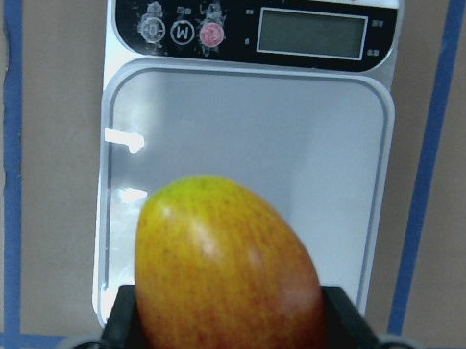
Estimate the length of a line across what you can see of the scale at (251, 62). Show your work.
True size ≈ 14.3 cm
Edges: (101, 133), (389, 152)
Apparent size = √((389 − 101)² + (152 − 133)²) = 289 px
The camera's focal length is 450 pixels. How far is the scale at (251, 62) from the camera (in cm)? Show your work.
Distance from the camera = focal length × true size / apparent size = 450 × 14.3 / 289 = 22.3 cm
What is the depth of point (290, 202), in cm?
22.5
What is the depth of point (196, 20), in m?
0.22
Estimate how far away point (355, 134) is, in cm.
22.0
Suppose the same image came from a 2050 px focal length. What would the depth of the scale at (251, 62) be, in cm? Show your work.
Distance from the camera = focal length × true size / apparent size = 2050 × 14.3 / 289 = 101.4 cm
